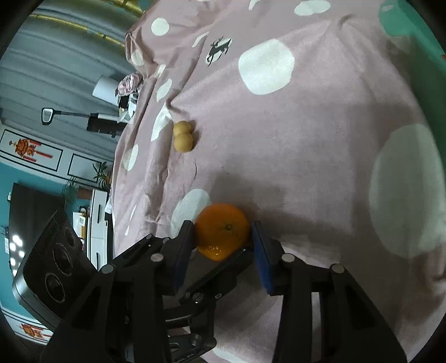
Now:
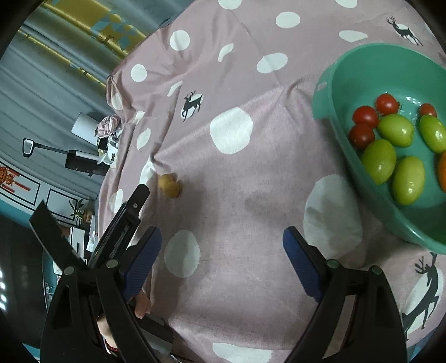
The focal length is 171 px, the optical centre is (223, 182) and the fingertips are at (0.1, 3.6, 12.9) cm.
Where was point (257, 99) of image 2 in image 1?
[299, 30]
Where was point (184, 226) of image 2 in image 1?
[198, 184]
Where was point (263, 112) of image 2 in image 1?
[308, 46]
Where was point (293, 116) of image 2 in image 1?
[349, 49]
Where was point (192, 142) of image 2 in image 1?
[216, 82]
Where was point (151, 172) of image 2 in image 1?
[166, 120]
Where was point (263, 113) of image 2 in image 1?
[308, 47]
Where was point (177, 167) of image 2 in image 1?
[197, 114]
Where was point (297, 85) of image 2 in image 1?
[349, 19]
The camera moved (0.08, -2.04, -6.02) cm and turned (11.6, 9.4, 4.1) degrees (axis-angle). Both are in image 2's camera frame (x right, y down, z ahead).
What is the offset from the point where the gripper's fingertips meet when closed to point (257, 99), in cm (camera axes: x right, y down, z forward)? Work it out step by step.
Match in image 1: (299, 30)
Lens distortion: too large to triangulate
Estimated depth ≈ 20.8 cm
Right of the camera ≈ 4.5 cm
Down from the camera ≈ -11.2 cm
Offset = (right, down, depth) − fingertips = (4.5, -11.2, 20.8) − (0.1, 3.6, 12.9) = (4.4, -14.8, 7.9) cm
Between the fingers? no
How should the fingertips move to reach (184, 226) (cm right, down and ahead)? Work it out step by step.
Match in image 1: (198, 184)
Lens distortion: too large to triangulate
Estimated depth ≈ 24.2 cm
Right of the camera ≈ -5.9 cm
Down from the camera ≈ 6.5 cm
Offset = (right, down, depth) − fingertips = (-5.9, 6.5, 24.2) − (0.1, 3.6, 12.9) = (-6.0, 2.9, 11.3) cm
Between the fingers? no
